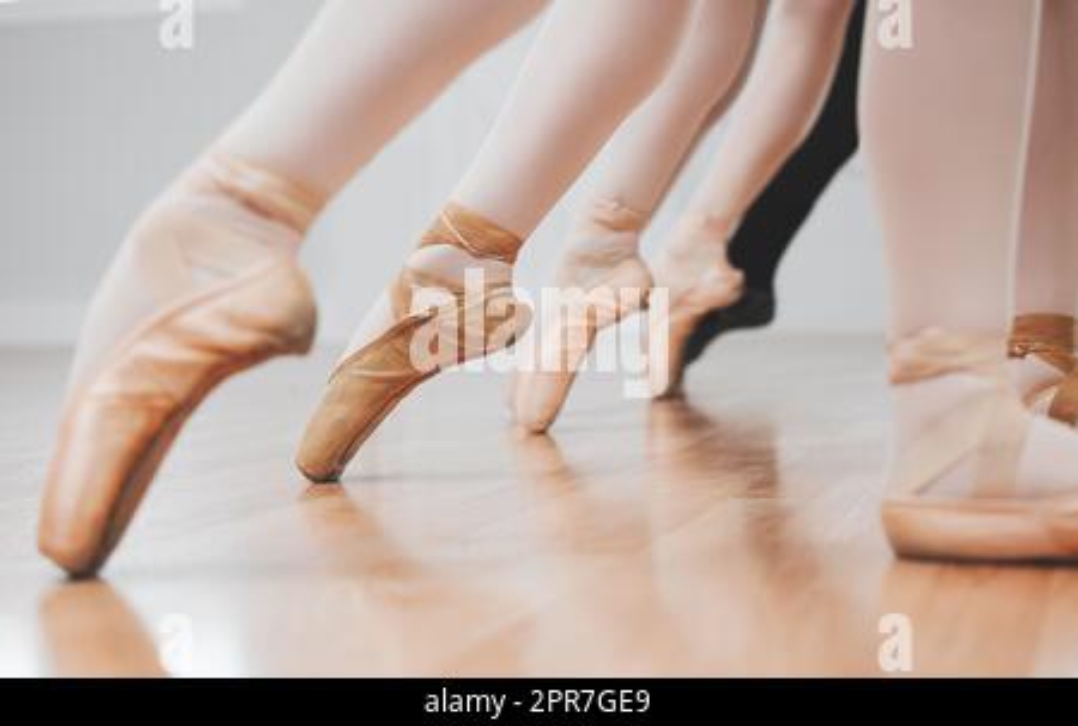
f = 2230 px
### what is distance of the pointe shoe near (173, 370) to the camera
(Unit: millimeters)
~1259 mm

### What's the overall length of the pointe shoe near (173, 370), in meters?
~0.250 m

